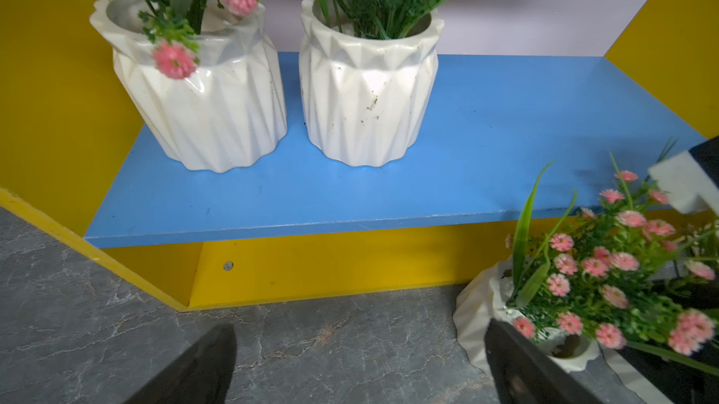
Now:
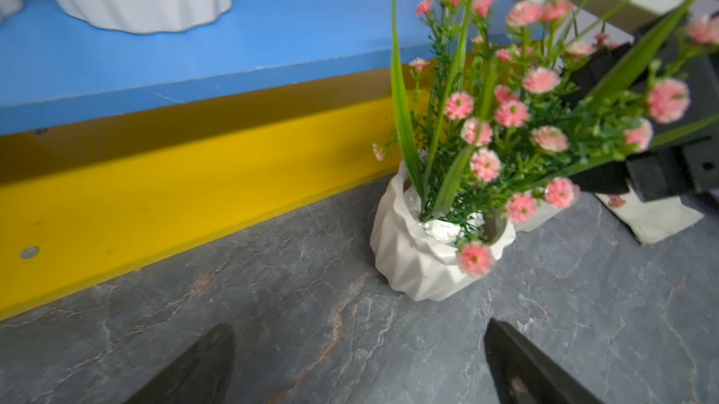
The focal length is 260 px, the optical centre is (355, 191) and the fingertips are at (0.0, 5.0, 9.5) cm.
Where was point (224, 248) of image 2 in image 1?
[346, 306]
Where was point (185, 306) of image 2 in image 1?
[312, 349]
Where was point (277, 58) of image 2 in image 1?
[449, 207]
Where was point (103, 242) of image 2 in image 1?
[271, 275]
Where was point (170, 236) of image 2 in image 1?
[311, 283]
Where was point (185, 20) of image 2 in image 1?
[385, 160]
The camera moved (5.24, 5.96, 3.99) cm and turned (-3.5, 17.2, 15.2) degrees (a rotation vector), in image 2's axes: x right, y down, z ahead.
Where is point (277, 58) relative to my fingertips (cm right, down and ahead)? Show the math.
Same point in image 1: (449, 207)
Lens distortion: small, but non-square pixels can throw off triangulation
Depth by eye ≈ 14.8 cm
Right of the camera ≈ -4.5 cm
Down from the camera ≈ -7.1 cm
From the fingertips = (right, down, depth) - fingertips = (-4.5, -7.1, 14.8) - (0.0, 5.0, 9.5) = (-4.5, -12.1, 5.3) cm
Between the fingers? no
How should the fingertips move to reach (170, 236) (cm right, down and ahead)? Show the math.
Same point in image 1: (311, 283)
Lens distortion: small
Corrected for the turn = (311, 283) rotated by (3.5, -17.2, -15.2) degrees = (253, 292)
Disparity in x = 253 - 170 = 83 px
Pixels from centre = 253 - 355 = -102 px
Depth = (focal length × move right - pixels from centre × move ahead) / disparity = (260 × 5.24 - (-102) × 3.99) / 83 = (1362.4 - (-406.98)) / 83 = 1769.38 / 83 = 21.3 cm
Right of the camera ≈ -15.2 cm
Down from the camera ≈ 3.5 cm
From the fingertips = (right, down, depth) - fingertips = (-15.2, 3.5, 21.3) - (0.0, 5.0, 9.5) = (-15.2, -1.5, 11.8) cm
Between the fingers? no
